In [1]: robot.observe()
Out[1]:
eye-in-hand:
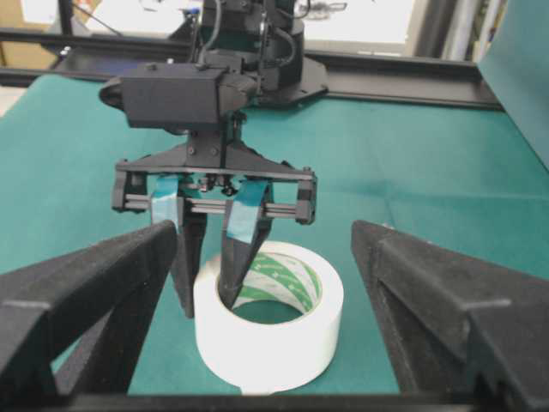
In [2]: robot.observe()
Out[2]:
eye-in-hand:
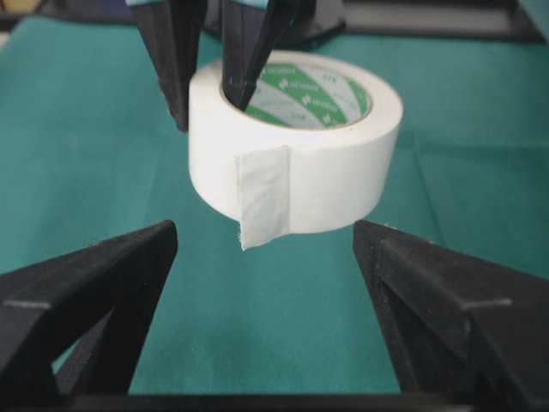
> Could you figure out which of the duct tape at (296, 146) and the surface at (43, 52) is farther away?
The surface at (43, 52)
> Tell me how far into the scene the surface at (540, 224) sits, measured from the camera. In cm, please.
48.1cm
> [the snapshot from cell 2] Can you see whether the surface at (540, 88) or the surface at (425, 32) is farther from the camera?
The surface at (425, 32)
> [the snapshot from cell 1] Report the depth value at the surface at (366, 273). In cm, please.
14.5cm
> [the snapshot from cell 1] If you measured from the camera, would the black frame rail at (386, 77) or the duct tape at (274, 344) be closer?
The duct tape
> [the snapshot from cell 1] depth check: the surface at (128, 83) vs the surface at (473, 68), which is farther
The surface at (473, 68)
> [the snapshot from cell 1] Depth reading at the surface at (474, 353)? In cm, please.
8.0cm
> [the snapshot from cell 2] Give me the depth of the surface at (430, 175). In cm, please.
53.4cm
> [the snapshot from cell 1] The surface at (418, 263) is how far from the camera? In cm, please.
10.6cm
